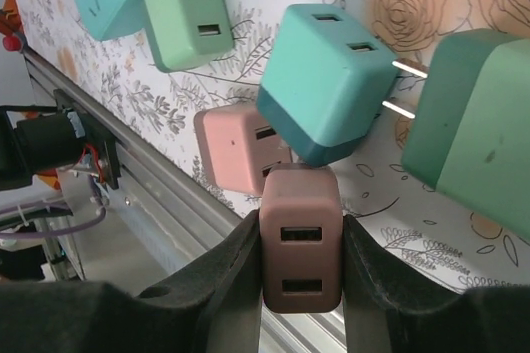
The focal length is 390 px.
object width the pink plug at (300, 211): 25 mm
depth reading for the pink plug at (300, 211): 120 mm
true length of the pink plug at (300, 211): 52 mm
